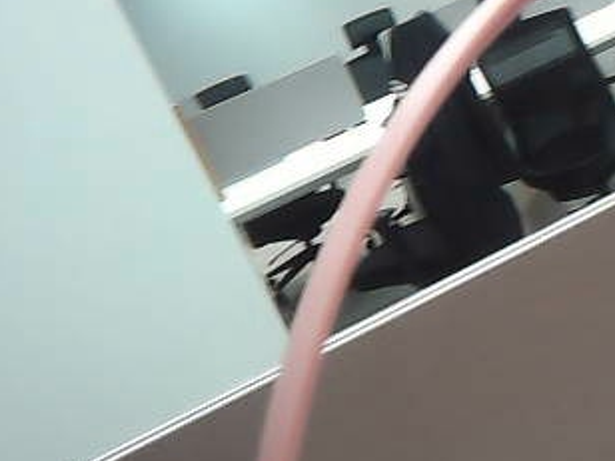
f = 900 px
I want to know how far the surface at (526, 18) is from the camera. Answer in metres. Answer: 3.501m
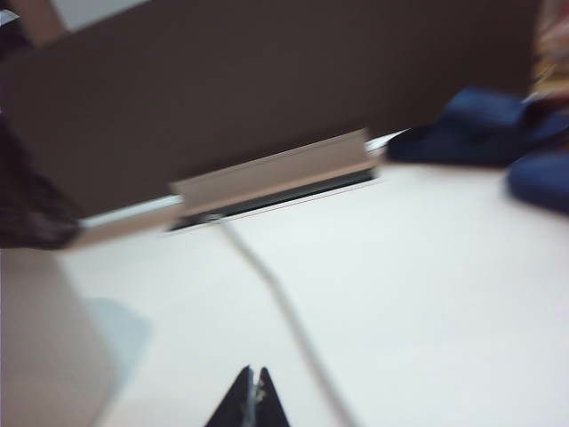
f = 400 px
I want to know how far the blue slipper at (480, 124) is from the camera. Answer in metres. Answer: 0.507m
